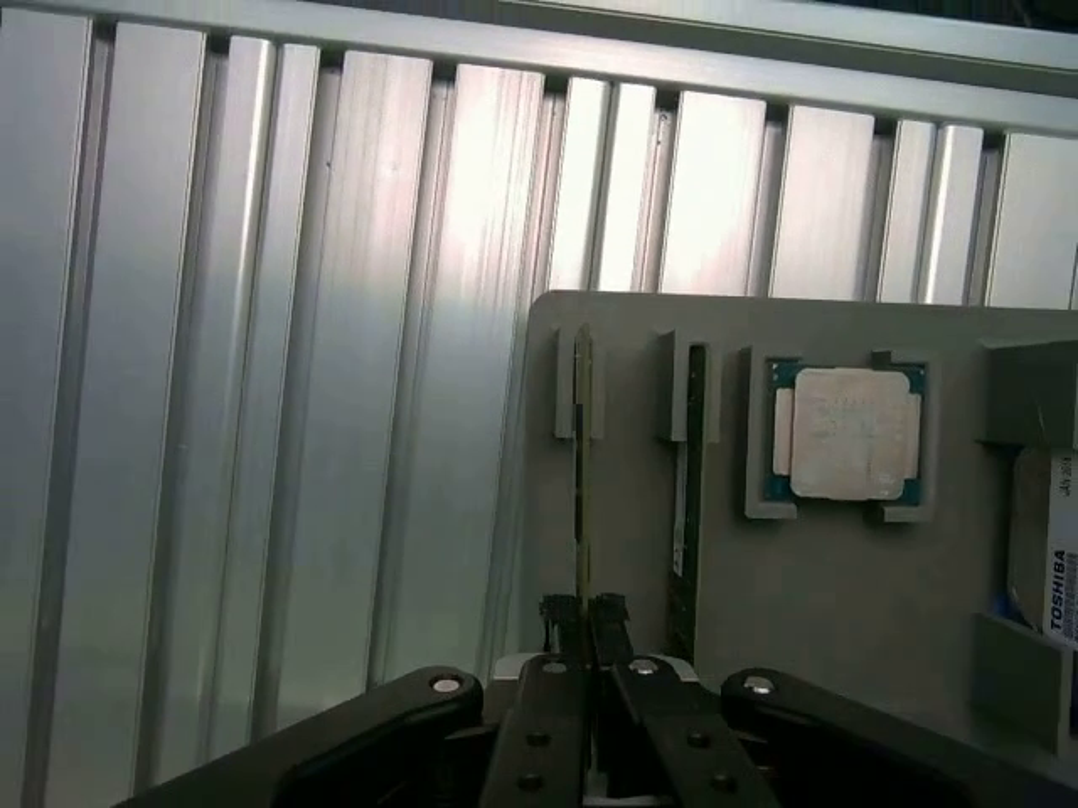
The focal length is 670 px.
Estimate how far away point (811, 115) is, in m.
0.236
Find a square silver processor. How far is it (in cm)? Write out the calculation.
Location: (854, 428)
Edges: (854, 369), (854, 500)
Size in the image = 500 - 369 = 131 px
Actual size ~ 4.4 cm
Depth = focal length * actual size / size in the image = 670 * 4.4 / 131 = 22.5 cm
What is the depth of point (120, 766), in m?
0.234
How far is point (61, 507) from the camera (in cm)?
23.3
